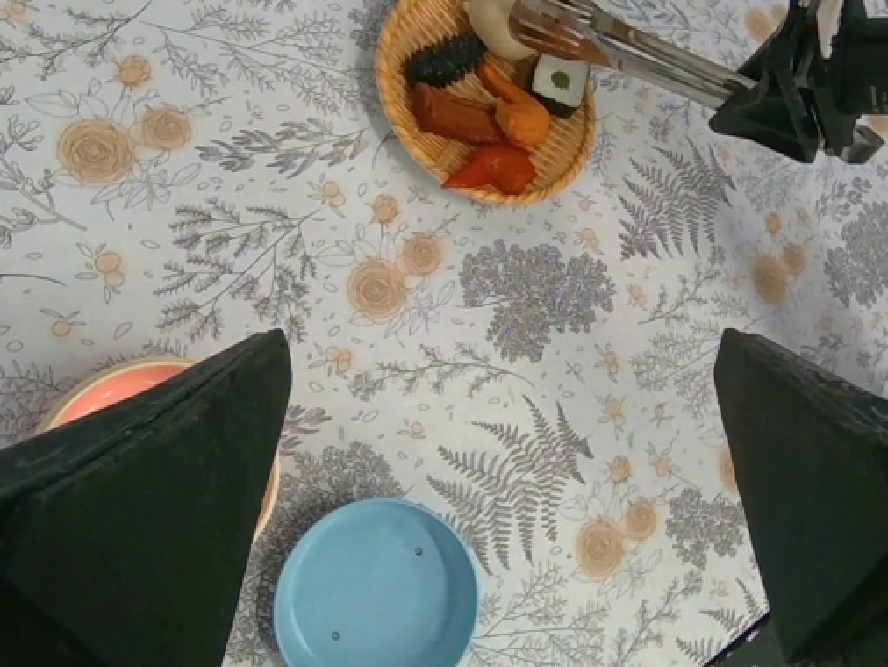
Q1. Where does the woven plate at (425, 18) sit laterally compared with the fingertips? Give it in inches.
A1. From here, 2.5 inches to the left.

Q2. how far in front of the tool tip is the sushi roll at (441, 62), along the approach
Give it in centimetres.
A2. About 35.5 centimetres.

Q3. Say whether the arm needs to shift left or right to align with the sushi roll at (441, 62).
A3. Easy: left.

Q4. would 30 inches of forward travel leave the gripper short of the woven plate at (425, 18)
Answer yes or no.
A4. no

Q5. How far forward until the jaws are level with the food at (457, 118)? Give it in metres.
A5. Something like 0.325 metres.

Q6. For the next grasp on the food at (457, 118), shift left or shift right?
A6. Left, as far as I can tell.

